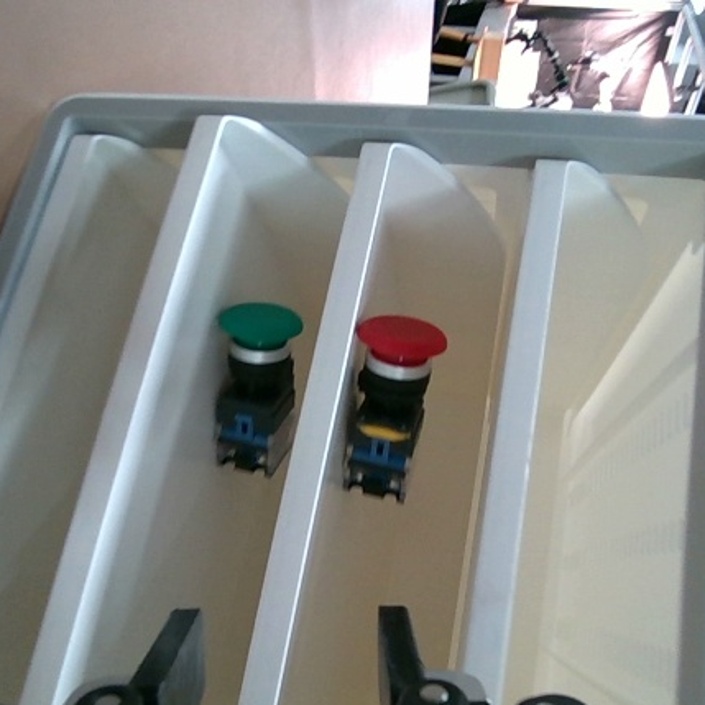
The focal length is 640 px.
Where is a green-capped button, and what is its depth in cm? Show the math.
Position in the image: (258, 329)
Edges: (221, 327), (303, 327)
Apparent size = 303 - 221 = 82 px
Physical size ≈ 3.6 cm
Distance = focal length × physical size / apparent size = 640 × 3.6 / 82 = 28.1 cm
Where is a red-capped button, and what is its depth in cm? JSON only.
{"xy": [395, 354], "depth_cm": 25.7}
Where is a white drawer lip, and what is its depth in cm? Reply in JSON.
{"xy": [273, 636], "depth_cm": 20.4}
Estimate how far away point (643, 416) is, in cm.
30.3
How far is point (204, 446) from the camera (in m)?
0.29
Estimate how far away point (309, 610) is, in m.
0.23
